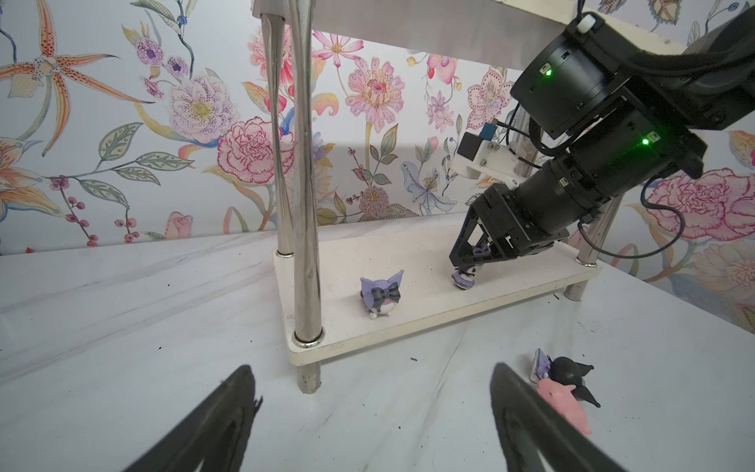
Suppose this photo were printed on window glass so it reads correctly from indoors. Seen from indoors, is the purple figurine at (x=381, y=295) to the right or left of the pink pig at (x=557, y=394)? left
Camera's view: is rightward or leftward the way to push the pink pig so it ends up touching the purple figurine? leftward
